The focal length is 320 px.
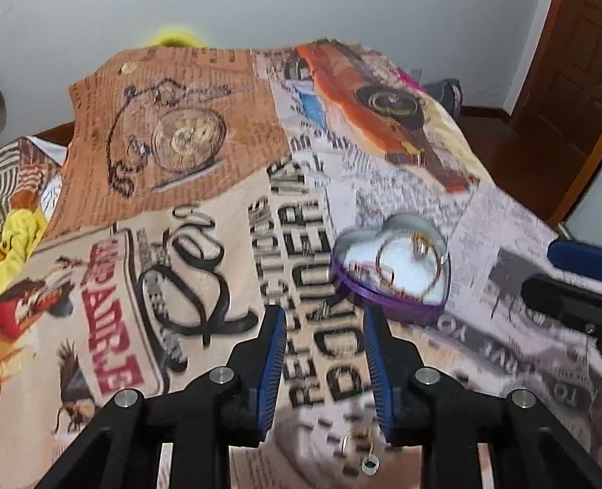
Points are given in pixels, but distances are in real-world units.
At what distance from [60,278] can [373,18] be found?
154.7 centimetres

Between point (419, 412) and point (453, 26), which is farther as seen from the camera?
point (453, 26)

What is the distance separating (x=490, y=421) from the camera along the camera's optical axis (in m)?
0.06

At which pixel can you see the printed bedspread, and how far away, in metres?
(200, 263), 0.295 metres

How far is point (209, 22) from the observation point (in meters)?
1.06

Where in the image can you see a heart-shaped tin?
(378, 300)

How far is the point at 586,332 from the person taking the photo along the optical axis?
0.09 meters

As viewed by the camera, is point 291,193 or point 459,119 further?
point 459,119

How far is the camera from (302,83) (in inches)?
25.53

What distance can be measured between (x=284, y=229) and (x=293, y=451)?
188mm

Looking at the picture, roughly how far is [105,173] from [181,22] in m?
0.98

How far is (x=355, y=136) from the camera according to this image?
1.829ft

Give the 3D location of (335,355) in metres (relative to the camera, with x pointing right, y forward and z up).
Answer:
(0.023, 0.219, -0.079)

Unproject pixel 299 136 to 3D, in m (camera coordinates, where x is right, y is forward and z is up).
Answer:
(-0.003, 0.469, 0.162)

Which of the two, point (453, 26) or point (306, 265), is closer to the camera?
point (306, 265)

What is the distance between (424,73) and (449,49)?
21.2 cm

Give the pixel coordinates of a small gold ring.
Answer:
(359, 435)

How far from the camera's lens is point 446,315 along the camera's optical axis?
0.803 ft

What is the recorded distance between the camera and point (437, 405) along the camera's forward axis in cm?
6.6

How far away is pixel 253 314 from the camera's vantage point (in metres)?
0.24

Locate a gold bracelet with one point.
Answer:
[432, 274]
